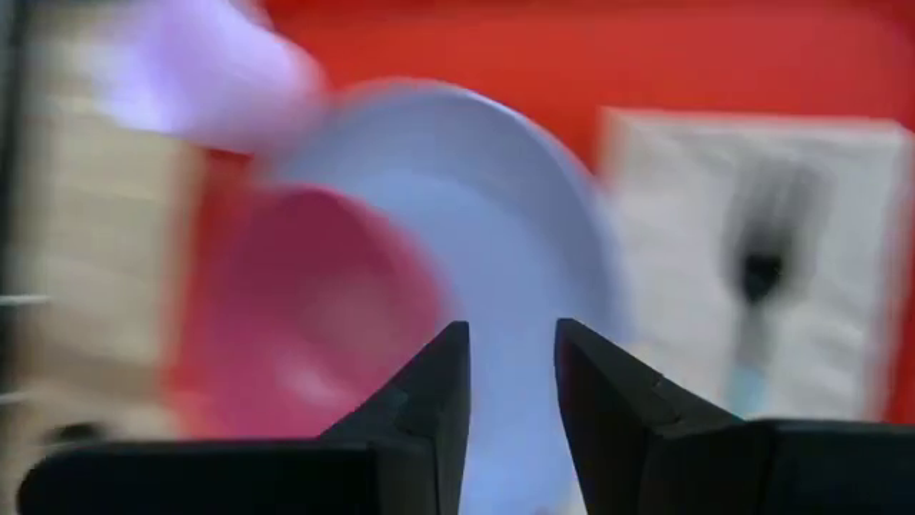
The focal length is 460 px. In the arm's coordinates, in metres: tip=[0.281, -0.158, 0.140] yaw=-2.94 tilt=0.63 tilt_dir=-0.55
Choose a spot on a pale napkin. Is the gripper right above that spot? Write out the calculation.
Pale napkin: pixel (678, 156)
Going straight down, the gripper lands at: (617, 311)
Gap right in the image ~ 0.029 m
Gap up in the image ~ 0.076 m
Image right, in the arm's axes = (cos(yaw), sin(yaw)) = (cos(-2.94), sin(-2.94)) = (-0.980, -0.200)
Image up, in the arm's axes = (-sin(yaw), cos(yaw)) = (0.200, -0.980)
Move = gap right * image right + gap up * image up = 0.029 * (-0.980, -0.200) + 0.076 * (0.200, -0.980) = (-0.013, -0.080) m
New position = tip + move = (0.281, -0.158) + (-0.013, -0.080) = (0.268, -0.238) m
Length of the move = sqrt((-0.013)**2 + (-0.080)**2) = 0.081 m
Lined up (within 0.02 m)? 0.081 >= 0.02, so no
